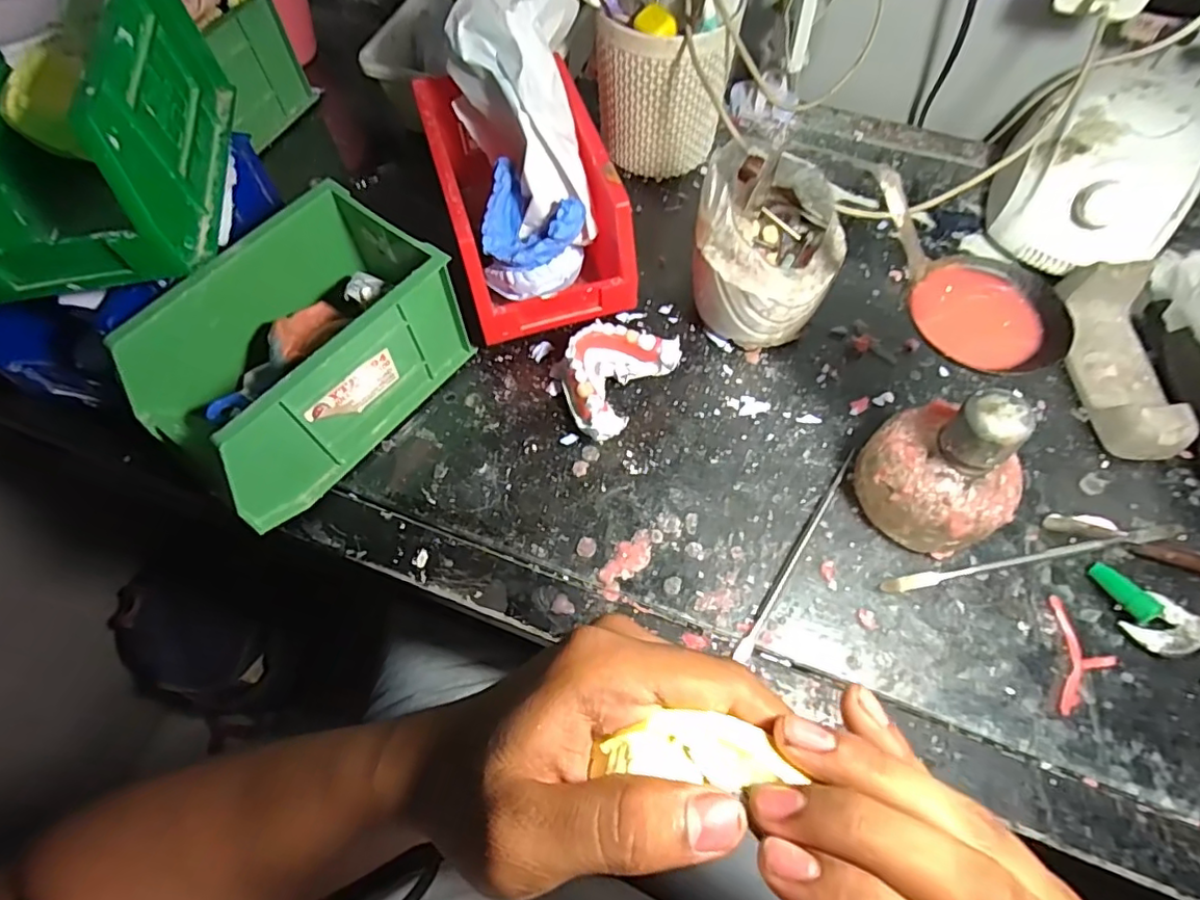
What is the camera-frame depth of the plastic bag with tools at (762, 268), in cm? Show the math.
Edges: (758, 146), (758, 351)
Actual span across the line of sight ≈ 12.8 cm
Span in the image = 351 - 146 = 205 px
Focal length ≈ 600 px
Depth = focal length × actual span / span in the image = 600 × 12.8 / 205 = 37.5 cm
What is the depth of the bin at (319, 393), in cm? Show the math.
Edges: (195, 469), (439, 249)
Actual span across the line of sight ≈ 19.0 cm
Span in the image = √((439 - 195)² + (469 - 249)²) = 329 px
Depth = focal length × actual span / span in the image = 600 × 19.0 / 329 = 34.7 cm
